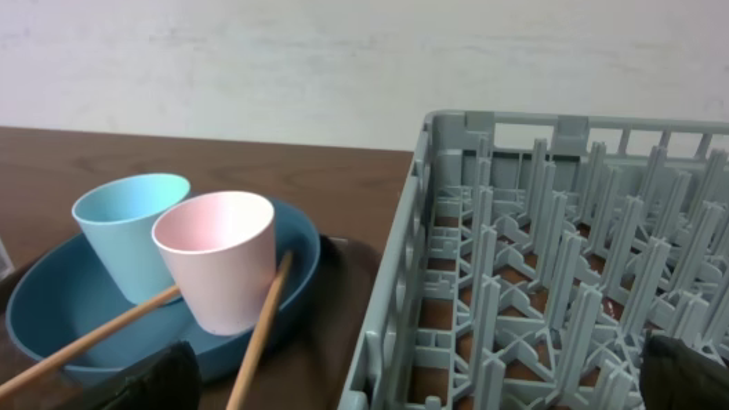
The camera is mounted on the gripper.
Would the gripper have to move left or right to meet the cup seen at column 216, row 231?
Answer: left
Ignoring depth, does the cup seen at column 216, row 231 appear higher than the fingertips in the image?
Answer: yes
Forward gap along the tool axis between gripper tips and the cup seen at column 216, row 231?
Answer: 22.0 cm
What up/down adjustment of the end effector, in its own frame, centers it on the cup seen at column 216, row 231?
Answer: down 7.6 cm
